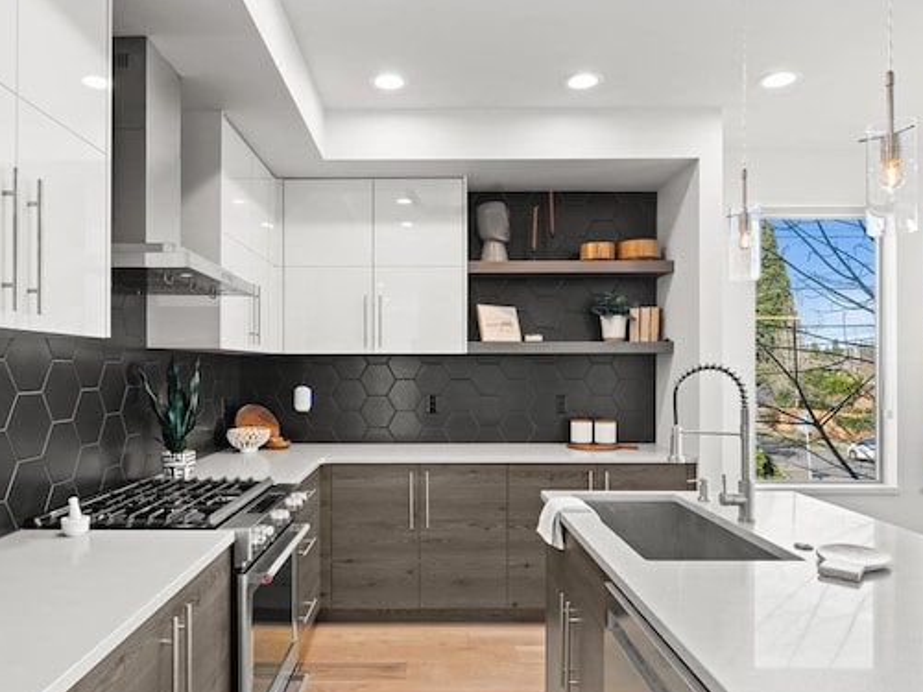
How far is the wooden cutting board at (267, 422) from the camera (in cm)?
420.7
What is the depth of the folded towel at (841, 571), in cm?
151.6
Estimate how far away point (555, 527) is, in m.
2.29
